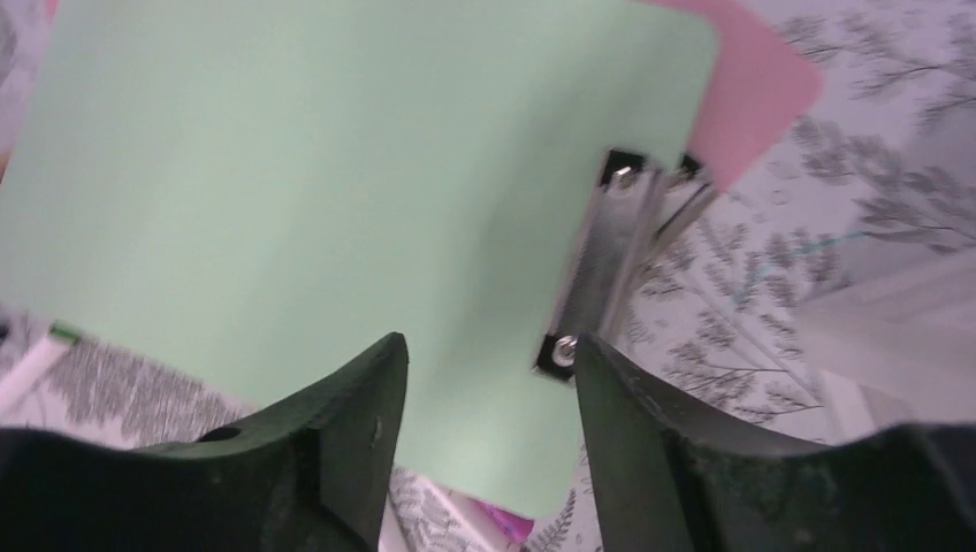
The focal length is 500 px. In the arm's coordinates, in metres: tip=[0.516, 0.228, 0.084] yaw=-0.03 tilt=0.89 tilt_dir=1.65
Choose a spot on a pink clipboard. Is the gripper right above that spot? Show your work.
Pink clipboard: at (767, 83)
Where the gripper would land: (514, 323)
Offset right in the picture ≈ 0.107 m
Offset up in the picture ≈ 0.101 m
Picture right, in the arm's axes = (cos(yaw), sin(yaw)) = (cos(-0.03), sin(-0.03)) = (1.000, -0.030)
Picture up, in the arm's axes = (-sin(yaw), cos(yaw)) = (0.030, 1.000)
Move = offset right × picture right + offset up × picture up = 0.107 × (1.000, -0.030) + 0.101 × (0.030, 1.000) = (0.110, 0.098) m
New position = tip + move = (0.516, 0.228) + (0.110, 0.098) = (0.626, 0.326) m
Distance to move = √(0.110² + 0.098²) = 0.147 m
Lined up (within 0.02 m)? 0.147 ≥ 0.02, so no
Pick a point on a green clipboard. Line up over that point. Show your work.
Green clipboard: at (303, 169)
Where the gripper would land: (514, 323)
Offset right in the picture ≈ -0.100 m
Offset up in the picture ≈ 0.073 m
Picture right, in the arm's axes = (cos(yaw), sin(yaw)) = (cos(-0.03), sin(-0.03)) = (1.000, -0.030)
Picture up, in the arm's axes = (-sin(yaw), cos(yaw)) = (0.030, 1.000)
Move = offset right × picture right + offset up × picture up = -0.100 × (1.000, -0.030) + 0.073 × (0.030, 1.000) = (-0.098, 0.076) m
New position = tip + move = (0.516, 0.228) + (-0.098, 0.076) = (0.418, 0.304) m
Distance to move = √((-0.098)² + 0.076²) = 0.124 m
Lined up before moving (within 0.02 m)? 0.124 ≥ 0.02, so no
